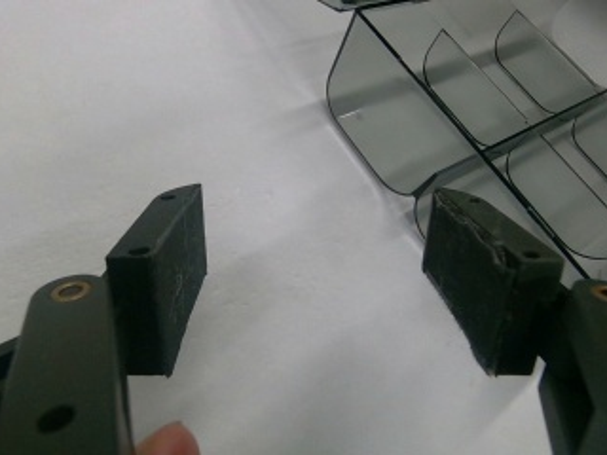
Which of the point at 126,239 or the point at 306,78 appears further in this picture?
the point at 306,78

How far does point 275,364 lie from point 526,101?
0.627 ft

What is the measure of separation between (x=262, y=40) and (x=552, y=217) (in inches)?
5.90

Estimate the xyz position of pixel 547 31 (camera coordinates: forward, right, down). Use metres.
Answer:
(0.256, 0.150, -0.121)

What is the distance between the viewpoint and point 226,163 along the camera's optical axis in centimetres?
14.8

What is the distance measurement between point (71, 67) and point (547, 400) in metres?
0.17

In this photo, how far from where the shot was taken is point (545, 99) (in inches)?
8.81

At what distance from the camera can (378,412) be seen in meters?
0.12

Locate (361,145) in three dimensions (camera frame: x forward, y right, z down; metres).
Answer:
(0.165, 0.023, -0.033)

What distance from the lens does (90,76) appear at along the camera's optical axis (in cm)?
14.8

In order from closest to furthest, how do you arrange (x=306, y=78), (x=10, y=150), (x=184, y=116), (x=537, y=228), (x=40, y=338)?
(x=40, y=338) → (x=537, y=228) → (x=10, y=150) → (x=184, y=116) → (x=306, y=78)

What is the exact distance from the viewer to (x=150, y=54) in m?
0.16

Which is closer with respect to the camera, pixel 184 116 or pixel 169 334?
pixel 169 334

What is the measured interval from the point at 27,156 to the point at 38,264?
38 mm

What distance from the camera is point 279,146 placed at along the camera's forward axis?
158 mm

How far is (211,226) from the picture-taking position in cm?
13.5

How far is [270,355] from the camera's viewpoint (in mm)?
121

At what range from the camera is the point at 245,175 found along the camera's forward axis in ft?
0.48

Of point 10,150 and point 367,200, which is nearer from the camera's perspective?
point 10,150

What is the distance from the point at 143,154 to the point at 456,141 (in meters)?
0.10

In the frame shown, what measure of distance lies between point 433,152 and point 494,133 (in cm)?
8.1

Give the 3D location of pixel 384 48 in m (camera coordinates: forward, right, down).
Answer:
(0.134, 0.026, -0.058)

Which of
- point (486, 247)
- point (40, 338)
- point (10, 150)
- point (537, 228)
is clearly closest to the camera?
point (40, 338)
